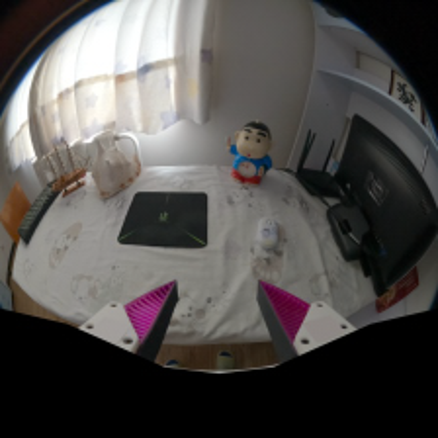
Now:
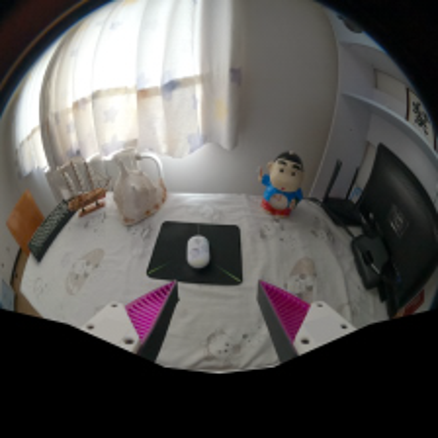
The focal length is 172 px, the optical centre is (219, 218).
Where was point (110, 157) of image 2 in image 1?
[91, 140]
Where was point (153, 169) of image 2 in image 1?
[130, 146]
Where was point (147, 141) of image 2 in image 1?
[124, 121]
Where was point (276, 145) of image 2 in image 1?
[250, 119]
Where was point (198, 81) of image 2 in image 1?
[171, 63]
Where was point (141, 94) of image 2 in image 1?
[119, 79]
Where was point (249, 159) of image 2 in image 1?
[223, 133]
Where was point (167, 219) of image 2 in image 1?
[139, 190]
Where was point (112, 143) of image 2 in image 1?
[92, 127]
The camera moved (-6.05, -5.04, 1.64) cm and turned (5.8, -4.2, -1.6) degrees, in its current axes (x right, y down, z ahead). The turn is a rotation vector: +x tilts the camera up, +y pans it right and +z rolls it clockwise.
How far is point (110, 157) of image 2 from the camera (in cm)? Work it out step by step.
Same point in image 1: (91, 140)
Lens distortion: too large to triangulate
Estimated depth ≈ 68.4 cm
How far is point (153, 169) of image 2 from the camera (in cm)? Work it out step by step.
Same point in image 1: (130, 146)
Lens distortion: too large to triangulate
Estimated depth ≈ 82.9 cm
